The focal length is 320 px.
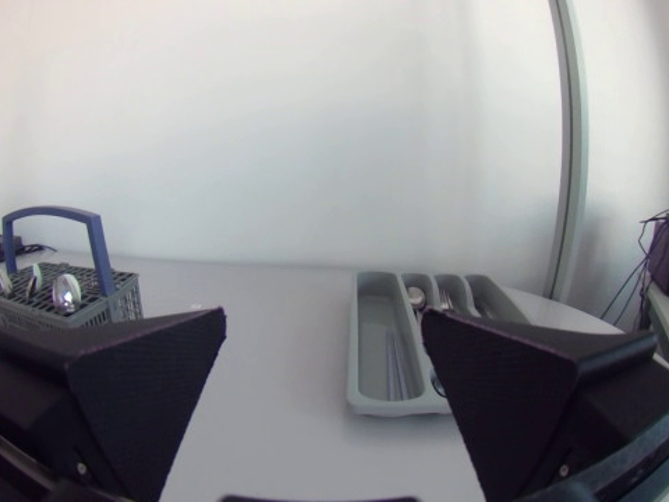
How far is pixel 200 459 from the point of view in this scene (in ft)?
0.745

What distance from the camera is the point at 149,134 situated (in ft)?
2.366

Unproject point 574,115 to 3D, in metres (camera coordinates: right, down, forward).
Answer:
(0.528, -0.286, 0.495)

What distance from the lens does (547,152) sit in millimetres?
759

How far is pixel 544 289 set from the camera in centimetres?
65.6

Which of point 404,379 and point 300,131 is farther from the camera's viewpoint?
point 300,131

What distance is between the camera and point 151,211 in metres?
0.775

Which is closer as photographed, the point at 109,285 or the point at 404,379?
the point at 109,285

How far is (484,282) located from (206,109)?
77.0 centimetres

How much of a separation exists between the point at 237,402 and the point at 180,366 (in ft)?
0.947

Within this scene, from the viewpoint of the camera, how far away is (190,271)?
2.395ft

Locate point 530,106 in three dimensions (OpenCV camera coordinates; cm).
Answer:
(57.4, -41.0, 72.4)

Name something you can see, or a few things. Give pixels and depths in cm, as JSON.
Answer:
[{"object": "tray", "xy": [385, 354], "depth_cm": 42.7}, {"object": "basket", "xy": [66, 294], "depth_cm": 22.8}]

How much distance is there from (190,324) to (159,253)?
2.818 ft

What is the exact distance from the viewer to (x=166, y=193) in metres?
0.765

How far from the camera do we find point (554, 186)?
786 mm

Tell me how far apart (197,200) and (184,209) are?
0.047 m
